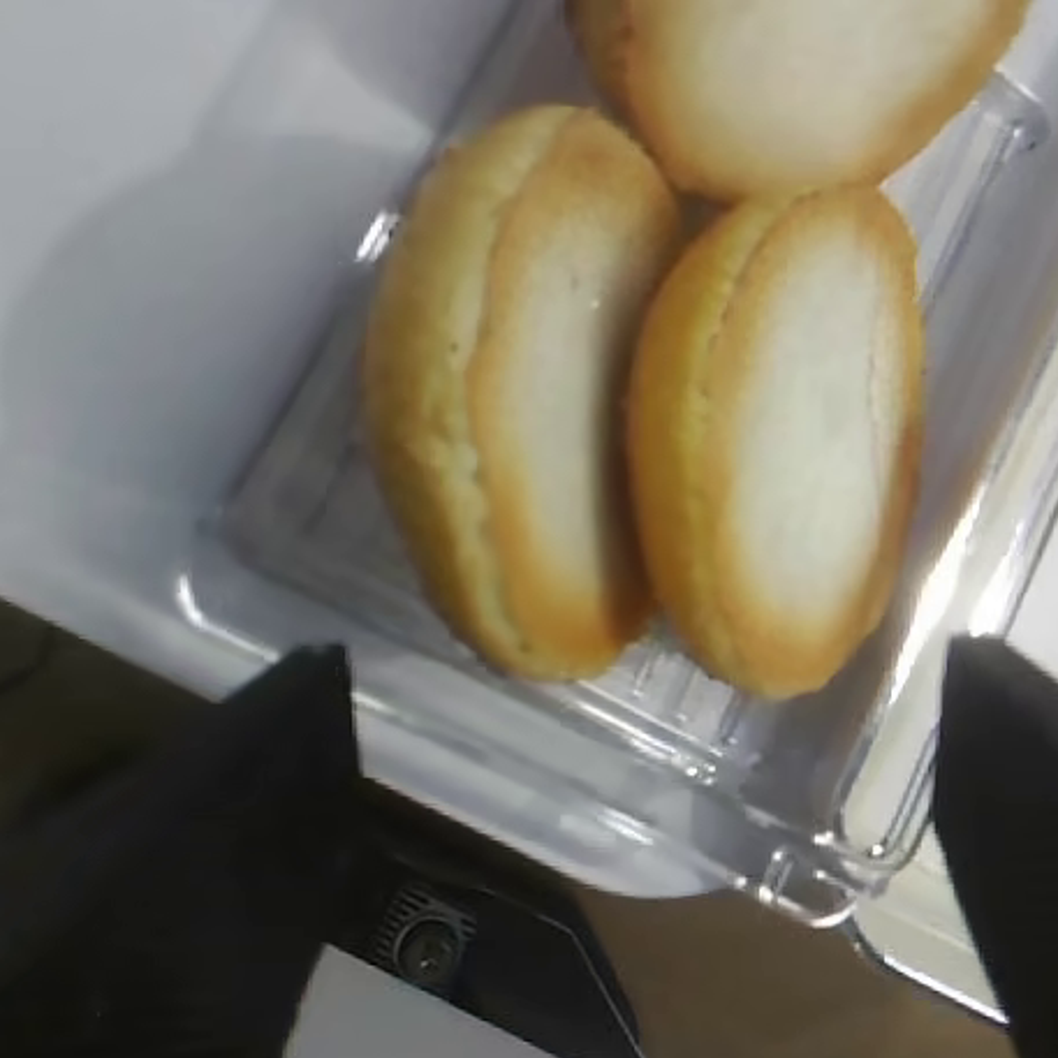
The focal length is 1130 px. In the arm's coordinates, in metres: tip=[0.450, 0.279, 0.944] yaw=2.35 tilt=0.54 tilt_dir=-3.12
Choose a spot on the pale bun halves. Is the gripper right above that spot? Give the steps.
Pale bun halves: pixel (658, 417)
Where the gripper would land: (420, 651)
Offset right in the picture: about 0.024 m
Offset up in the picture: about 0.042 m
Picture right, in the arm's axes = (cos(yaw), sin(yaw)) = (cos(2.35), sin(2.35)) = (-0.703, 0.711)
Picture up, in the arm's axes = (-sin(yaw), cos(yaw)) = (-0.711, -0.703)
Move = offset right * picture right + offset up * picture up = 0.024 * (-0.703, 0.711) + 0.042 * (-0.711, -0.703) = (-0.047, -0.012) m
Target = tip + move = (0.450, 0.279) + (-0.047, -0.012) = (0.403, 0.267) m
Distance to move = sqrt((-0.047)^2 + (-0.012)^2) = 0.049 m
Lined up (within 0.02 m)? 0.049 >= 0.02, so no
